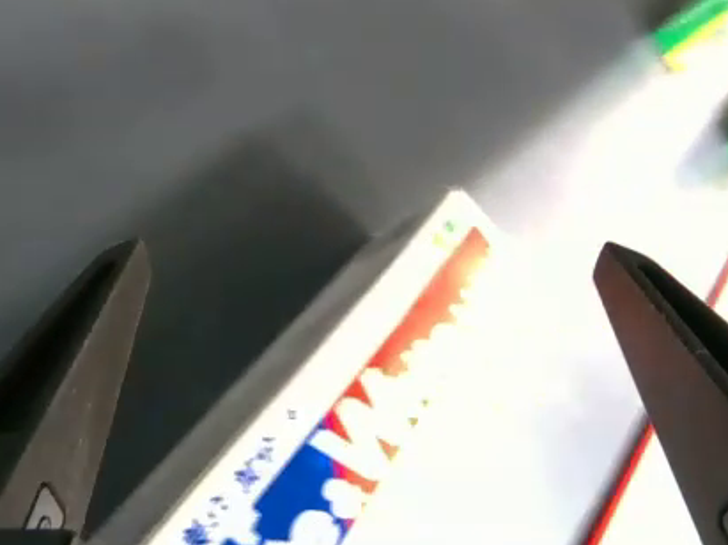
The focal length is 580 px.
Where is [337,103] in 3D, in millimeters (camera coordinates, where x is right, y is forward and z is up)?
(-11, 238, 69)

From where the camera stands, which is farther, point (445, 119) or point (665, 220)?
point (665, 220)

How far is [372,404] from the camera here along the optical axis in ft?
0.483

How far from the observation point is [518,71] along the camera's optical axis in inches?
12.48

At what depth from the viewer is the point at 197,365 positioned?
0.170 meters

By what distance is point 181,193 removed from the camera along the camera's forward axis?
186 mm

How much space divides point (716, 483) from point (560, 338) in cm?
17.0

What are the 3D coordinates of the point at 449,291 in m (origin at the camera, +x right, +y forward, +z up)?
(0.024, 0.169, -0.006)

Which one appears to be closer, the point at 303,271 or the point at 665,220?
the point at 303,271

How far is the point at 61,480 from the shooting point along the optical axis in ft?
0.259

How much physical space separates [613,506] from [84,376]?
8.84 inches

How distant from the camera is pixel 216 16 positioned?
0.726 ft

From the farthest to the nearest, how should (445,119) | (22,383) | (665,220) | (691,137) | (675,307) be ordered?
(691,137), (665,220), (445,119), (675,307), (22,383)

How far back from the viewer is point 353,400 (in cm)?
14.3

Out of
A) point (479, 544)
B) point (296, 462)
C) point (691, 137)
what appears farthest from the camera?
point (691, 137)

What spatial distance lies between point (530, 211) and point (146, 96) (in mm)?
177

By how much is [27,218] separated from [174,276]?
0.044 meters

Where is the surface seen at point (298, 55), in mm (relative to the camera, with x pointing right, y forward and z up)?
(-27, 237, 89)

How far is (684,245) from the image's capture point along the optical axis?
0.342m

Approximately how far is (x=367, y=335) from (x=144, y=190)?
88mm

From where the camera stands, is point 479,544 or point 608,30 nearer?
point 479,544

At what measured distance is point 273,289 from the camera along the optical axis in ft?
0.631

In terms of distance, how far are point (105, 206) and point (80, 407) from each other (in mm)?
101
